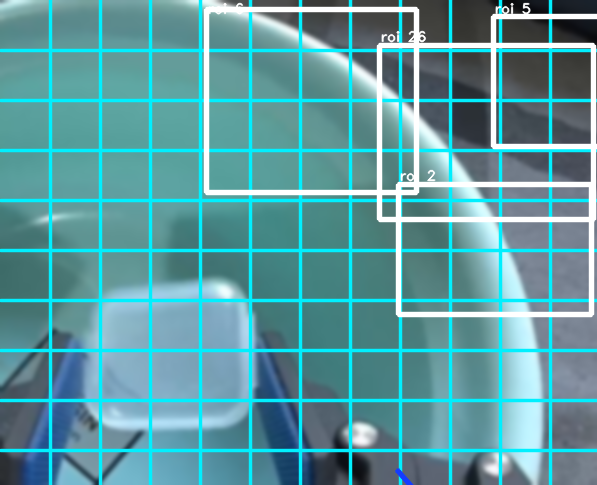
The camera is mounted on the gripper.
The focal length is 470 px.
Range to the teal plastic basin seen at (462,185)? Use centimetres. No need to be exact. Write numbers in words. Thirteen centimetres.
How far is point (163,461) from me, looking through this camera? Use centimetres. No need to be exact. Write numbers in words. Sixteen centimetres.
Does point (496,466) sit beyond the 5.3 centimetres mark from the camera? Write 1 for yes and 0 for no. 1
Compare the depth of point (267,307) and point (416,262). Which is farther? Point (267,307).
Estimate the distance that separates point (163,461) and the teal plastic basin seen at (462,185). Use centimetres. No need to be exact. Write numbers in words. Fourteen centimetres.
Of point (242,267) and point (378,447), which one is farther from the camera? Point (242,267).
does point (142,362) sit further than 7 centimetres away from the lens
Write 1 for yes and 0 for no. 1
